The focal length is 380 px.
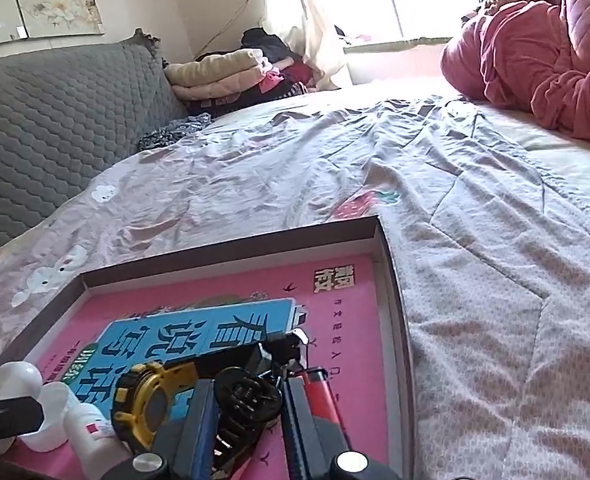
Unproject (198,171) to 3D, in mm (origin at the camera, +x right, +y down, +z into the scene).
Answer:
(-185, -137, 713)

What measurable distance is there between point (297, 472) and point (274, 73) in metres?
2.036

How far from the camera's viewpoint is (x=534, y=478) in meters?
0.108

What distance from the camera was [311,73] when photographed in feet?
7.893

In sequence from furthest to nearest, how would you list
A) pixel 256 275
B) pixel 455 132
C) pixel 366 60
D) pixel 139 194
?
pixel 366 60 > pixel 139 194 > pixel 455 132 > pixel 256 275

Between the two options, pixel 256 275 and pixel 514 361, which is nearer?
pixel 514 361

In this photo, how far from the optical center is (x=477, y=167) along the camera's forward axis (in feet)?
1.426

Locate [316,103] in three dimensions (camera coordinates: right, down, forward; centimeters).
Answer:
(7.9, -45.5, 120.0)

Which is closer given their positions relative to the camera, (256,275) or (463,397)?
(463,397)

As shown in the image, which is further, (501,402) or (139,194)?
(139,194)

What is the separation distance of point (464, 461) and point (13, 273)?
2.120ft

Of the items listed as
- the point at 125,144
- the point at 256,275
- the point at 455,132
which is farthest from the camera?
the point at 125,144

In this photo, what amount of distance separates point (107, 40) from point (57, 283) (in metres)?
1.842

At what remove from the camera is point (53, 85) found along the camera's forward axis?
103.9 centimetres

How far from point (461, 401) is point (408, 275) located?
4.95 inches

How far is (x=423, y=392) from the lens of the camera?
6.44 inches

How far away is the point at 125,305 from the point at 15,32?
1529 mm

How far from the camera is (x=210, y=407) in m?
0.099

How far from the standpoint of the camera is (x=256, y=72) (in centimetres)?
179.2

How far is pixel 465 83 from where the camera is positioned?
87.6 centimetres

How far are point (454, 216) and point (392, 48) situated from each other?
271.6 centimetres

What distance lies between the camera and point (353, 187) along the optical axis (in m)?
0.459

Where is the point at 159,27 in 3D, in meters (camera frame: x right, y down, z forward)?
(-0.877, -1.526, 2.220)
